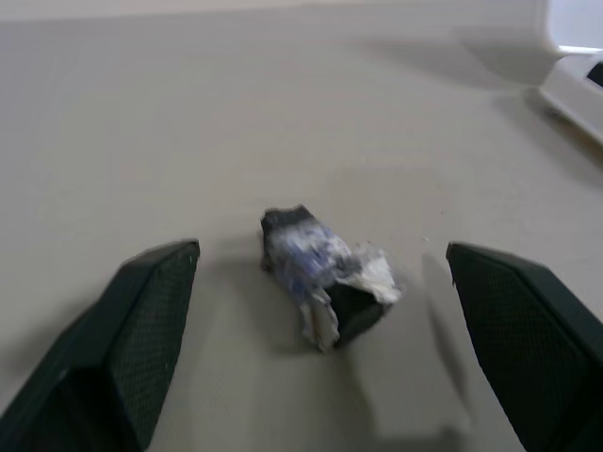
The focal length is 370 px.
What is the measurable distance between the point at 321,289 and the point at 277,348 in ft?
0.072

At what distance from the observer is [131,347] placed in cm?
6.2

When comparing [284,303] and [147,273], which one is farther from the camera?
[284,303]

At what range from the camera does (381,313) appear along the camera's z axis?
87mm

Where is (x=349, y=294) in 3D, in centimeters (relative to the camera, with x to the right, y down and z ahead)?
(1.1, 1.5, 8.4)

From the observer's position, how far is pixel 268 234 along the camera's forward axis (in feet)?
0.325

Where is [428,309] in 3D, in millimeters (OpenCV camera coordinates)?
(36, 23, 104)

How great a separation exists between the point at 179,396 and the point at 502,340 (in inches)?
2.81

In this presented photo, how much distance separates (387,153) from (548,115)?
10.4 centimetres

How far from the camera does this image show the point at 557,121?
0.187 m

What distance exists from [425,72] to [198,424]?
215 mm

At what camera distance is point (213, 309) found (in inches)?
3.98

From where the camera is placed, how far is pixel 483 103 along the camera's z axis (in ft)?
0.642

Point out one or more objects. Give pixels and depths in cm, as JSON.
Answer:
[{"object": "small crumpled silver-and-blue scrap", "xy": [325, 273], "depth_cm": 8.7}]

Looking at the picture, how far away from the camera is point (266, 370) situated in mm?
91

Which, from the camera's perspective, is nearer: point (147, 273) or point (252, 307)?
point (147, 273)

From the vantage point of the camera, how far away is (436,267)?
113mm

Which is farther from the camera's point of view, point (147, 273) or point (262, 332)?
point (262, 332)
